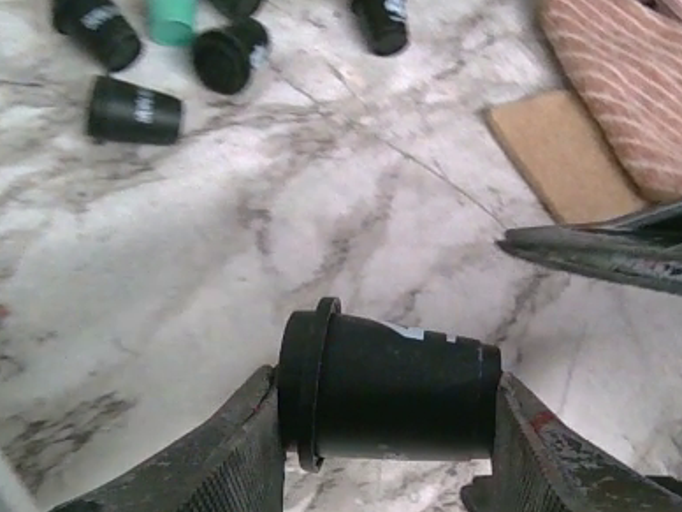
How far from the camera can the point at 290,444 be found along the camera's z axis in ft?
0.445

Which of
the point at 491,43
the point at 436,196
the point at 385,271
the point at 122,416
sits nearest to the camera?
the point at 122,416

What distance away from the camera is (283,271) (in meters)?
0.351

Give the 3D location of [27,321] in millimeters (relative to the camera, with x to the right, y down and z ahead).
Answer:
(-136, 29, 309)

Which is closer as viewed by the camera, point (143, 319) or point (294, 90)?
point (143, 319)

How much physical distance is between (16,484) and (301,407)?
0.421 ft

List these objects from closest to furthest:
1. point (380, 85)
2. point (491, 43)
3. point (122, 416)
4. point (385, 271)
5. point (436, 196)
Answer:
1. point (122, 416)
2. point (385, 271)
3. point (436, 196)
4. point (380, 85)
5. point (491, 43)

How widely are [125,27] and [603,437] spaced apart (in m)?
0.330

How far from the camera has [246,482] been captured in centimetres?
9.7

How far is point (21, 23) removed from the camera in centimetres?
39.2

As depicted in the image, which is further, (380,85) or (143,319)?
(380,85)

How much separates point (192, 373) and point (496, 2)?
1.181 ft

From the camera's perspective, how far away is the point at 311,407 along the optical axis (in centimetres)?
13.4

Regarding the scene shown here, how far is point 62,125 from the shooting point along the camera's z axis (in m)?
0.367

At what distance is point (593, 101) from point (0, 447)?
388 mm

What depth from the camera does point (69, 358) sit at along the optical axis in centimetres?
30.5

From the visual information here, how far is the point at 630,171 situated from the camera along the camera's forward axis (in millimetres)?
426

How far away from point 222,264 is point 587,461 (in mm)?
273

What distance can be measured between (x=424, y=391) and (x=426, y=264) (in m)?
0.241

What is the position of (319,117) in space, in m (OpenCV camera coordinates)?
(-0.012, -0.081, 0.411)

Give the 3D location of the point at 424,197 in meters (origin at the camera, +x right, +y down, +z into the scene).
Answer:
(0.049, -0.033, 0.398)

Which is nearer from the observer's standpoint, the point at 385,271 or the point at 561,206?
the point at 385,271

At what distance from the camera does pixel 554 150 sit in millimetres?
433
